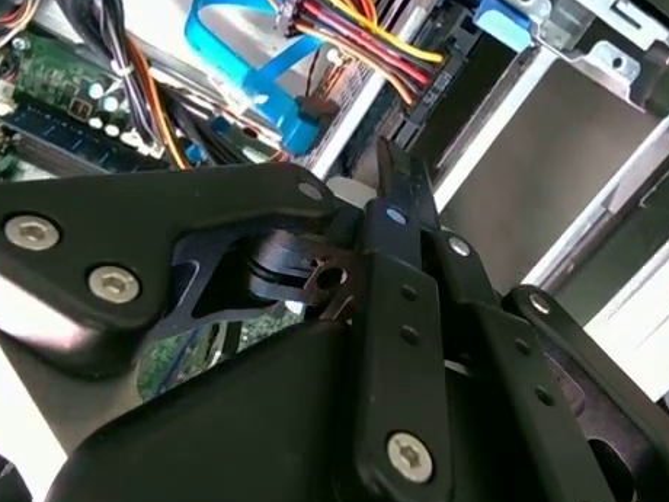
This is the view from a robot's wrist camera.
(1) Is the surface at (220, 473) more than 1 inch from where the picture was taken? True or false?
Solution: true
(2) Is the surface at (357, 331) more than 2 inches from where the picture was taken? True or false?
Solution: true
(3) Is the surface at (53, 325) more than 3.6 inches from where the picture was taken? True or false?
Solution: false
